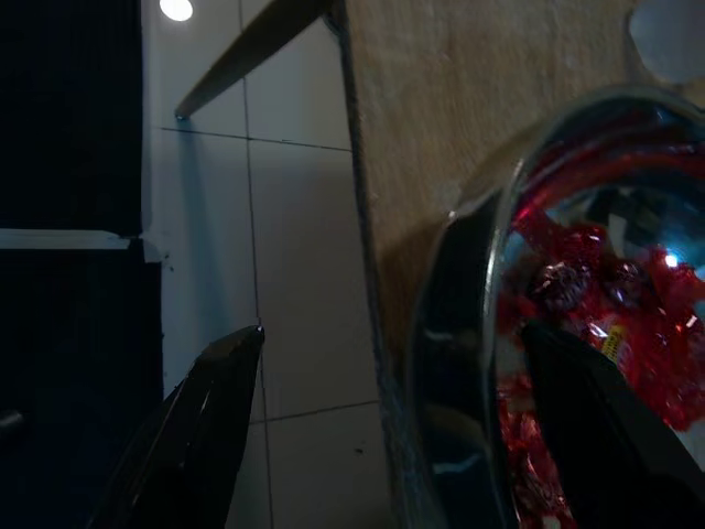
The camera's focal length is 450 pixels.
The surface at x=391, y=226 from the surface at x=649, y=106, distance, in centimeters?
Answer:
10 centimeters
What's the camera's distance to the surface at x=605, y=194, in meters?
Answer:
0.19 meters
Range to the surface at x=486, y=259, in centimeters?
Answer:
10 centimeters
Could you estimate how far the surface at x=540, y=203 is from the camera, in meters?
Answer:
0.18 meters
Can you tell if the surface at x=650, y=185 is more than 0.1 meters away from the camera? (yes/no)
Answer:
yes
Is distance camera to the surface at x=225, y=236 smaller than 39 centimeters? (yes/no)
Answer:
no
